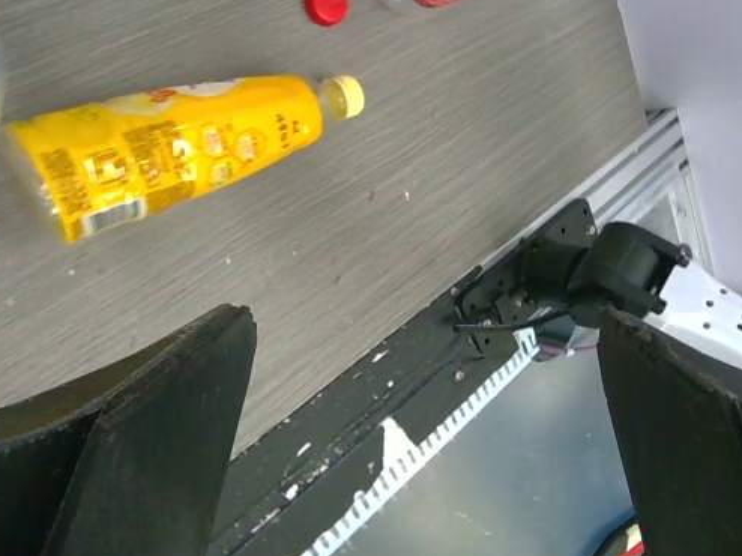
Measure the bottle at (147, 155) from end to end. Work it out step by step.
Real size ≈ 21.4 cm
Endpoints: (26, 185), (362, 104)
Apparent size = √((362 − 26)² + (185 − 104)²) = 346 px
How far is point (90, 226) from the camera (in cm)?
30.8
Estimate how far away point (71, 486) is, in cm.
7.5
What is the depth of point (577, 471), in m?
0.681
